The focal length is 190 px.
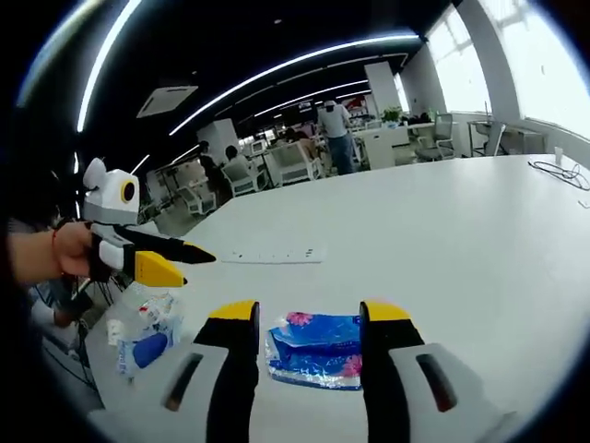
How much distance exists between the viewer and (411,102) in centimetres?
470.0

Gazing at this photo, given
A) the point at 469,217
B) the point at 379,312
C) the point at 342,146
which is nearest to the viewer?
the point at 379,312

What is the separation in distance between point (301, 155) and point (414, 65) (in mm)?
4483

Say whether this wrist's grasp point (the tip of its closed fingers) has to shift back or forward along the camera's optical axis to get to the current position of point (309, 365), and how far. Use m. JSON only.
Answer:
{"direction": "forward", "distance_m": 0.057}

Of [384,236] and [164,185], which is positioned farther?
[164,185]

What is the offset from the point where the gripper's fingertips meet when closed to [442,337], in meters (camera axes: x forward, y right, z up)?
(0.032, 0.160, -0.097)

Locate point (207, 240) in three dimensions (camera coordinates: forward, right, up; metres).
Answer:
(0.672, -0.369, -0.098)

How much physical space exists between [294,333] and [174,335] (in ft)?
0.72

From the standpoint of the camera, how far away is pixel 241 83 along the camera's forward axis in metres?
3.39

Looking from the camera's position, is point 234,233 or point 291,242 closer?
point 291,242

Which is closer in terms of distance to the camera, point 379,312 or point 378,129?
point 379,312

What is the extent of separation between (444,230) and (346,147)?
8.042ft

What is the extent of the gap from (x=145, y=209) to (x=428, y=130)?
6.75 meters

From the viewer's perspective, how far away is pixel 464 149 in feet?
7.22

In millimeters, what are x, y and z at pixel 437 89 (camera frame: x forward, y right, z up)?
(2887, 2937, 2786)

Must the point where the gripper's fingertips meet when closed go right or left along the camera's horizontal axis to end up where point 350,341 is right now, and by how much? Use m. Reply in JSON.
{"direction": "right", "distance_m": 0.040}

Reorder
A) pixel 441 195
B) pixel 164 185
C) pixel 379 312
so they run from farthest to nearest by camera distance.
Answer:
pixel 164 185 → pixel 441 195 → pixel 379 312

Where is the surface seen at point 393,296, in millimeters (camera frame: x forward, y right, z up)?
(254, 133, -123)

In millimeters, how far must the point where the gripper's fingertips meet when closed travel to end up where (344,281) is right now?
208

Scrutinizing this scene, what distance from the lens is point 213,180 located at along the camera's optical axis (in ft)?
11.31

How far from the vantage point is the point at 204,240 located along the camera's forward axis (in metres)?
0.69

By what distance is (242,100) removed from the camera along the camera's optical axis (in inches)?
197.04

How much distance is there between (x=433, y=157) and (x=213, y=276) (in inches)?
104.85

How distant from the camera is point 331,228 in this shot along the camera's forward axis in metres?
0.50

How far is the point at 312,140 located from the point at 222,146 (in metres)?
4.12

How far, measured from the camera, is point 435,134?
7.331 ft

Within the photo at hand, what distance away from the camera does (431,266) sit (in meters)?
0.27
